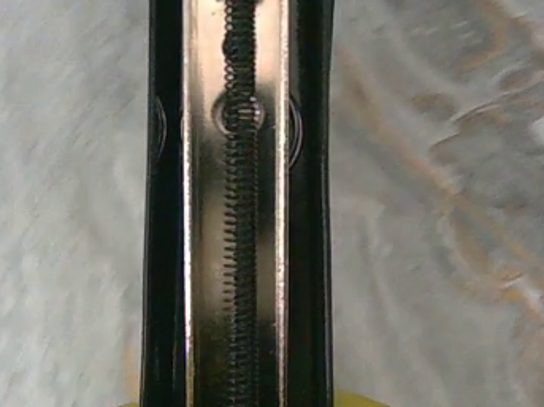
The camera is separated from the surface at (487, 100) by 14.5 centimeters.
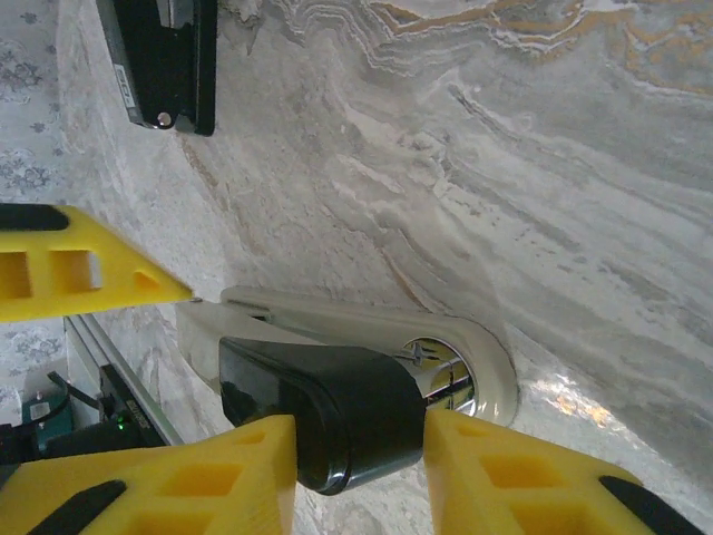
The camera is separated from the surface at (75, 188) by 46.0 centimeters.
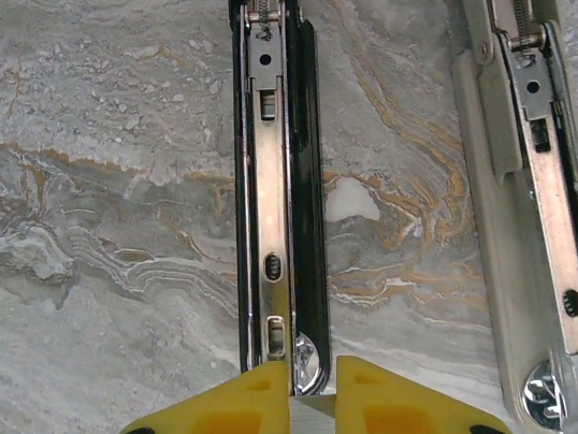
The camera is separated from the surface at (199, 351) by 17.9 centimeters.
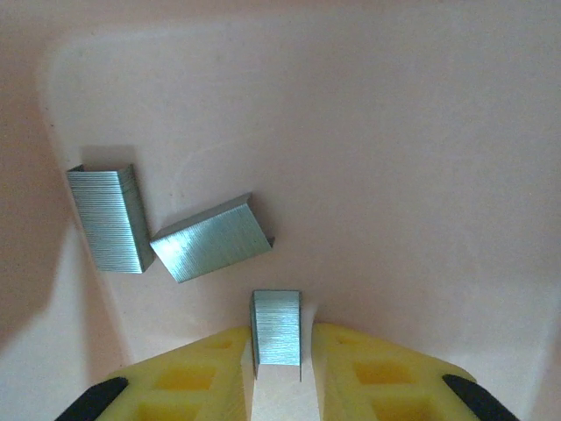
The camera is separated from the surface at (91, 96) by 7.1 centimeters.
